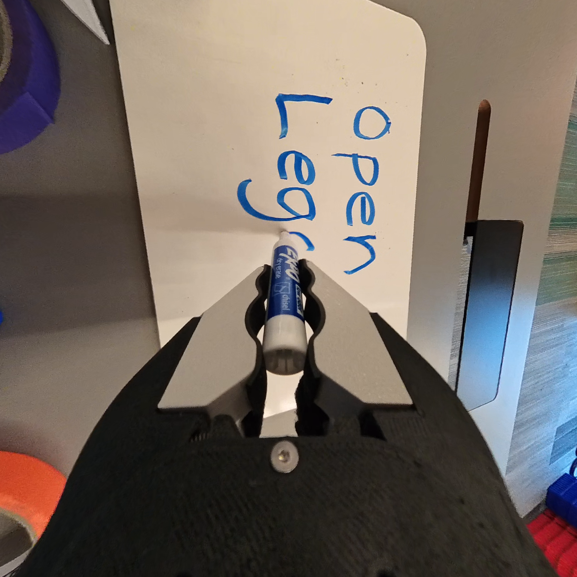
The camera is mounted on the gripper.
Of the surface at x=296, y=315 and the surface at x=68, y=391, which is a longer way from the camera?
The surface at x=68, y=391
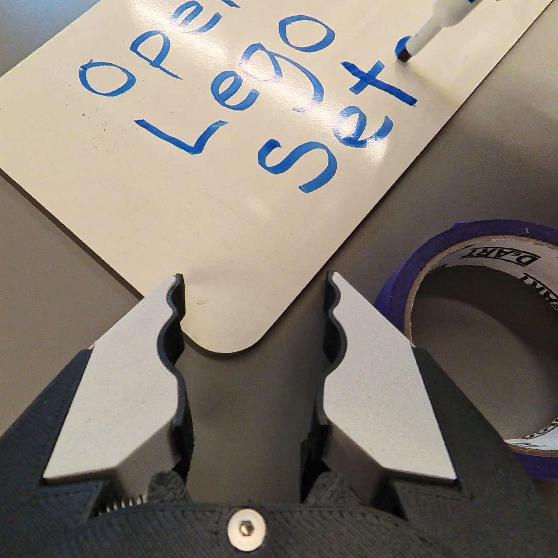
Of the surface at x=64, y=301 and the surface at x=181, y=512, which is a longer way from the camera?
The surface at x=64, y=301
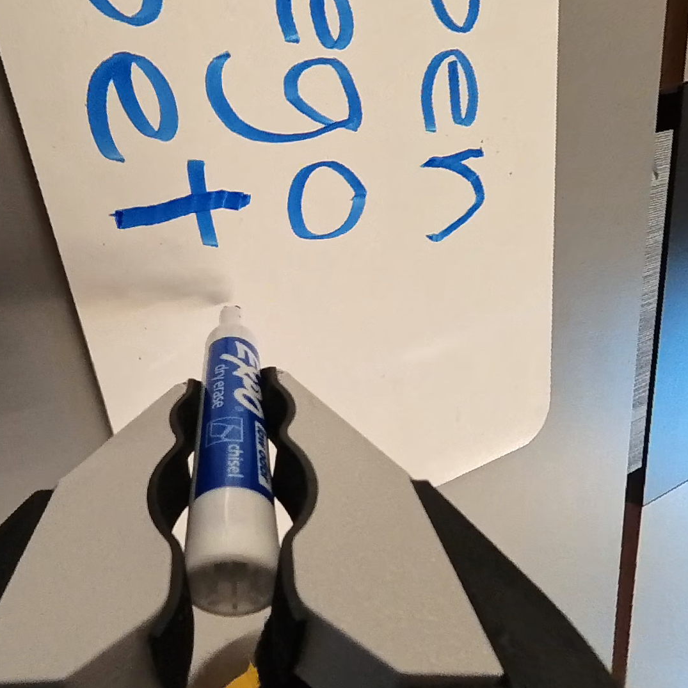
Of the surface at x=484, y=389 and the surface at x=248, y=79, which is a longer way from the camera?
The surface at x=484, y=389
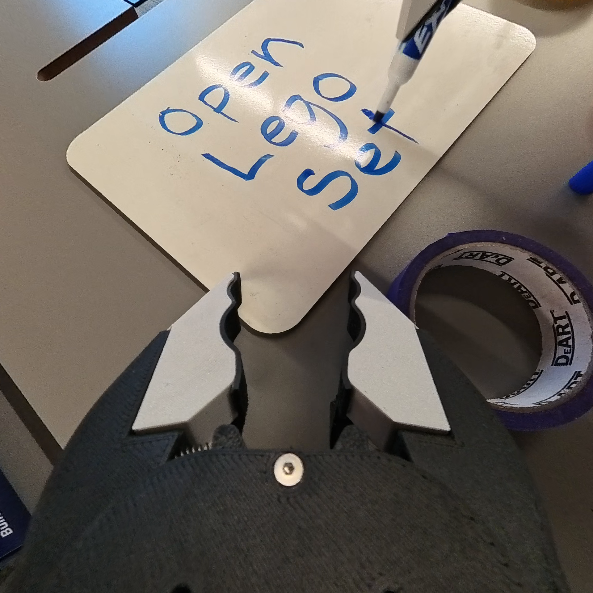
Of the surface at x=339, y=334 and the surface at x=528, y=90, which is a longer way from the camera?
The surface at x=528, y=90
